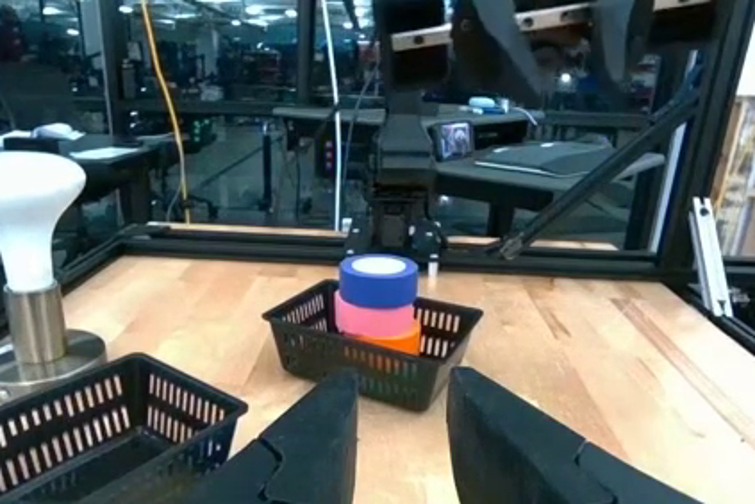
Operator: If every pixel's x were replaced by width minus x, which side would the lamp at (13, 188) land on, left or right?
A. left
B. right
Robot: B
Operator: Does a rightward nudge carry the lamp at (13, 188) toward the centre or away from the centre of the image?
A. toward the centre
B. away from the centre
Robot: A
